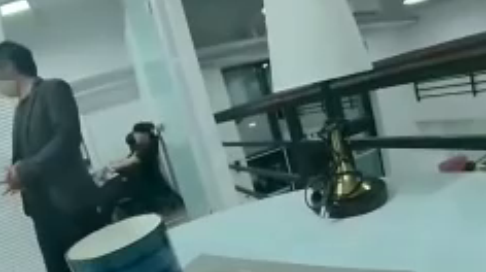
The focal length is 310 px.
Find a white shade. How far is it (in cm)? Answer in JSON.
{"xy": [316, 44], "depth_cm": 39.7}
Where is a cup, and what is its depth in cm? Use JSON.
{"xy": [124, 264], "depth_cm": 18.5}
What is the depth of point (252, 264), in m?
0.30
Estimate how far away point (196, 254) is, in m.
0.48
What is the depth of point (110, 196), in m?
3.38
